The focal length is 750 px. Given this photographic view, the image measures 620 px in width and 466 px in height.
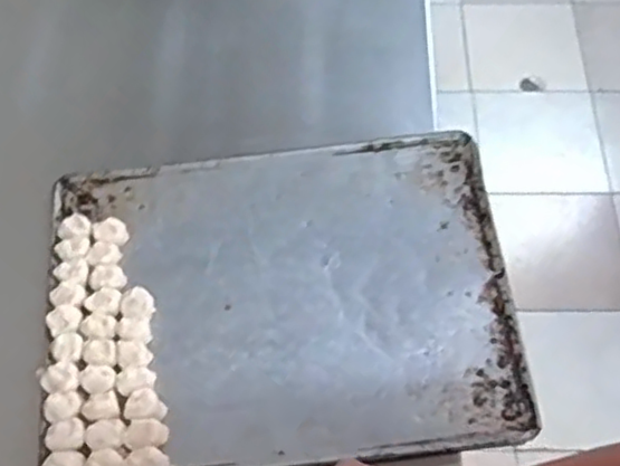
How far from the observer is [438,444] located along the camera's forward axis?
678 millimetres

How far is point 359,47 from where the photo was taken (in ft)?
2.95

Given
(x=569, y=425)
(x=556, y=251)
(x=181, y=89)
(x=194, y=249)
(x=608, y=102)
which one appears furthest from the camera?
(x=608, y=102)

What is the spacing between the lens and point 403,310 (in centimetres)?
73.8

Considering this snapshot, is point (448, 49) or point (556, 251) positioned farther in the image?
point (448, 49)

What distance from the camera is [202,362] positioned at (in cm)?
70.9

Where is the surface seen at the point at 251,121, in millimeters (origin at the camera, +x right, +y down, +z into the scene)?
(-66, -127, 854)

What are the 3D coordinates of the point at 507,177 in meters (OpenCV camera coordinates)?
(0.489, -0.138, 1.858)

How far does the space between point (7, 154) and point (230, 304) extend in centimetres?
35.4

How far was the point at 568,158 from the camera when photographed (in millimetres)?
1853

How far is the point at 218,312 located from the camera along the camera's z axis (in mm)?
742

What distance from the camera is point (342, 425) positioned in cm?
68.8

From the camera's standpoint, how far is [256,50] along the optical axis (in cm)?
91.2

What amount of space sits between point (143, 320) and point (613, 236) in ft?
4.29

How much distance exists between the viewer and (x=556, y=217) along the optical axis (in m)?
1.73

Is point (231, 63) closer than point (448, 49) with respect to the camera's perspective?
Yes

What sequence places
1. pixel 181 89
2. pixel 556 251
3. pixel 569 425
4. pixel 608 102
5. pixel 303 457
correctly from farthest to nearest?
1. pixel 608 102
2. pixel 556 251
3. pixel 569 425
4. pixel 181 89
5. pixel 303 457

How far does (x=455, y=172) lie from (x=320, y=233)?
0.16 meters

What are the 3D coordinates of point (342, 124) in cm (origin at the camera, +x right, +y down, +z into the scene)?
(3.6, -12.1, 83.6)

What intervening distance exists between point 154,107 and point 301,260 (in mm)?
272

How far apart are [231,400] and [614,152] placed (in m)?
1.44

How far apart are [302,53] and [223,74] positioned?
98mm

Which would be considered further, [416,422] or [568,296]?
[568,296]
